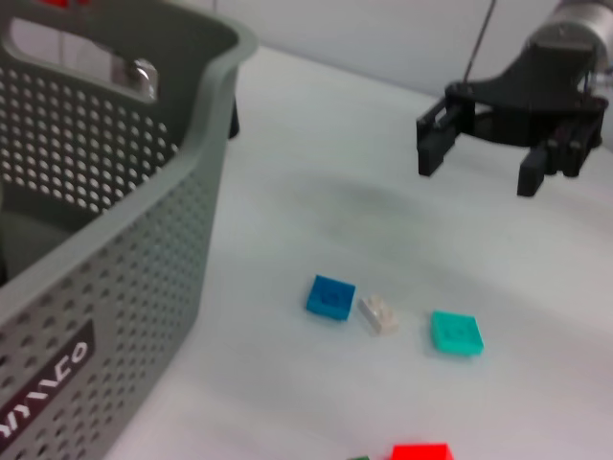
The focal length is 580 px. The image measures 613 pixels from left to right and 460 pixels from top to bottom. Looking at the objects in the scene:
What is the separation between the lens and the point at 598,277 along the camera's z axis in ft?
1.74

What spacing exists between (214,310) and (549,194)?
42.4 cm

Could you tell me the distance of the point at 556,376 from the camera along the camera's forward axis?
418 mm

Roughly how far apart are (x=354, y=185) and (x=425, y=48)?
13.14 inches

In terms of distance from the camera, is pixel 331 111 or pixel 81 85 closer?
pixel 81 85

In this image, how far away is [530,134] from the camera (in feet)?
1.18

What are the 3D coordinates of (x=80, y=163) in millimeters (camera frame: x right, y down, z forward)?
(-150, -48, 400)

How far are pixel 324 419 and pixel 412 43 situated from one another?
618 mm

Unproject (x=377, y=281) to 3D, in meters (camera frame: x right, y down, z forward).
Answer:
(0.062, 0.038, 0.467)

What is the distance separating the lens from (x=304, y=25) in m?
0.86

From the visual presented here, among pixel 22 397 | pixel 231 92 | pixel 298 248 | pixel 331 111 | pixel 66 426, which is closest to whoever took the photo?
pixel 22 397

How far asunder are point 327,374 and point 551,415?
150mm

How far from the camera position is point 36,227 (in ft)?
1.42

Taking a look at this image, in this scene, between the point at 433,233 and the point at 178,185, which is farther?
the point at 433,233

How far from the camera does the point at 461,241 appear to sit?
21.15 inches

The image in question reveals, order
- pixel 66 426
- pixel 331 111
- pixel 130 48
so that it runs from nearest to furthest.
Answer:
pixel 66 426, pixel 130 48, pixel 331 111

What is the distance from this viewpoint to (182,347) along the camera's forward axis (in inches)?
14.79

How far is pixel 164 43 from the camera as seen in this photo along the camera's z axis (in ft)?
1.08

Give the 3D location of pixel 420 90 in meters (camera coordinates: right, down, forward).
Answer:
(0.174, -0.207, 0.847)

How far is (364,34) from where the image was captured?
83.5cm

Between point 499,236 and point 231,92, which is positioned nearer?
point 231,92

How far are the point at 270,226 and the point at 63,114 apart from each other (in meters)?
0.19
